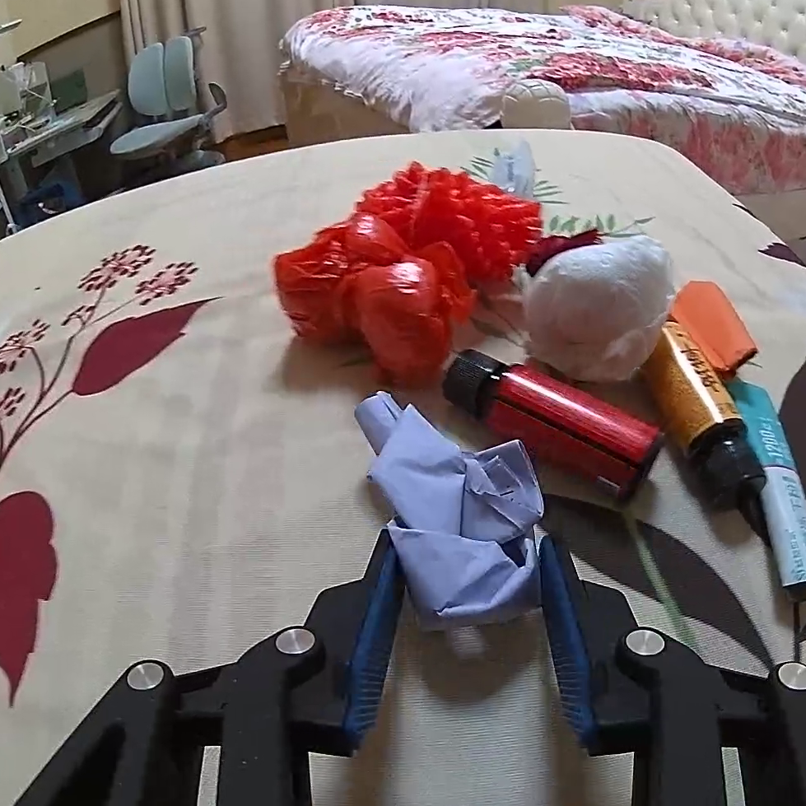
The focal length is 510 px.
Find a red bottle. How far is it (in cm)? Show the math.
Position in the image: (555, 426)
Endpoints: (449, 365), (649, 470)
Size in pixels = √((649 - 449)² + (470 - 365)²) = 226 px
Actual size ≈ 6.9 cm
Depth = focal length · actual size / size in pixels = 510 · 6.9 / 226 = 15.6 cm
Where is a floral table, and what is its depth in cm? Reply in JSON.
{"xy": [143, 426], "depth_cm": 16.8}
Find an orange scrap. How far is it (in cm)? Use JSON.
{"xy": [715, 323], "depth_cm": 18.5}
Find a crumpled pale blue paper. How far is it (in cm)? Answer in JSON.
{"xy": [464, 525], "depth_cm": 11.3}
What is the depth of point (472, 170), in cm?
32.3
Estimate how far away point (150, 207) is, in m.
0.321
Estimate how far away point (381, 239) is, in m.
0.174
